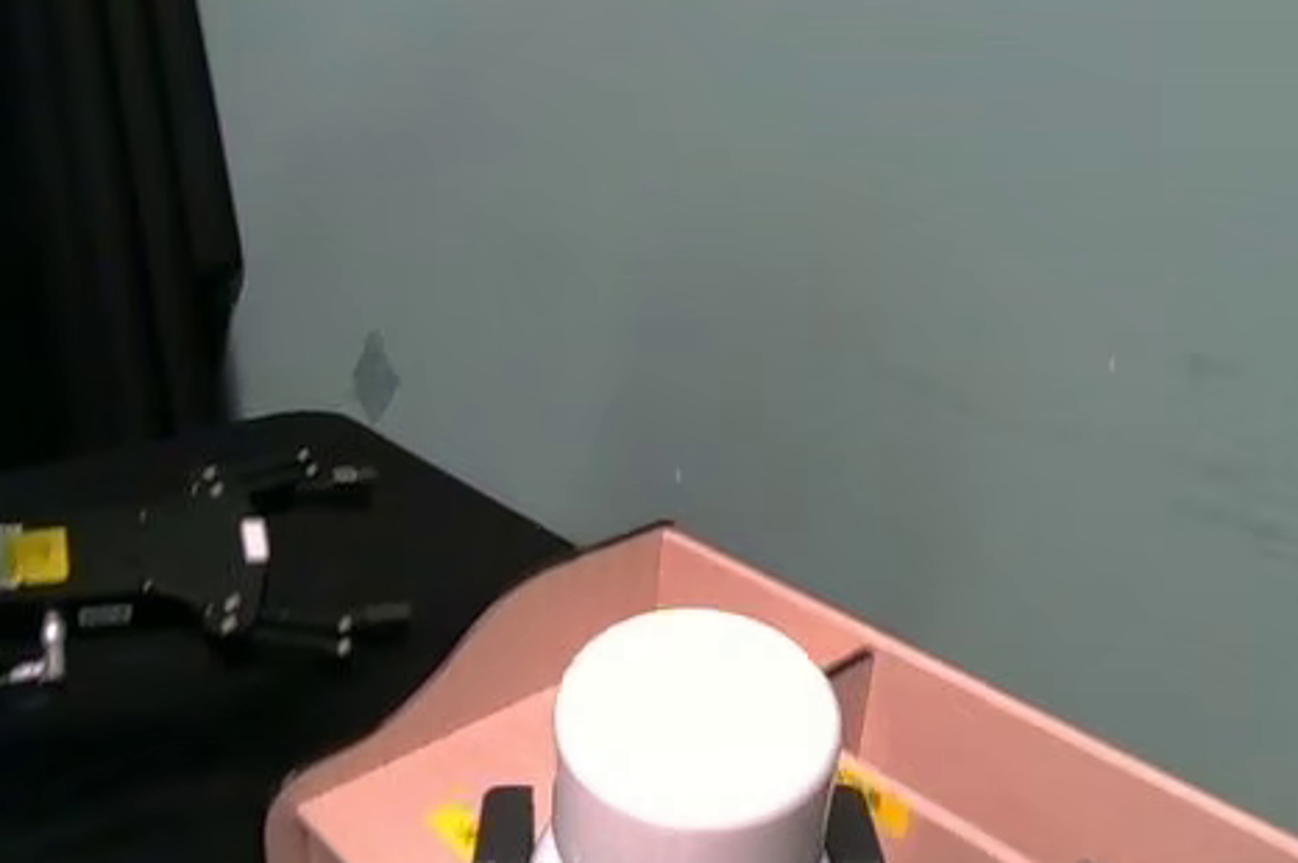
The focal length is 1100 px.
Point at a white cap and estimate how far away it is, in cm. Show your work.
Location: (694, 716)
Edge pixels: (559, 772), (832, 780)
Span in pixels = √((832 - 559)² + (780 - 772)²) = 273 px
Real span ≈ 3.0 cm
Distance = focal length · real span / span in pixels = 1100 · 3.0 / 273 = 12.1 cm
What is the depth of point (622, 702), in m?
0.129
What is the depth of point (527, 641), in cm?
42.4
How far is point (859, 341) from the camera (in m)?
0.543
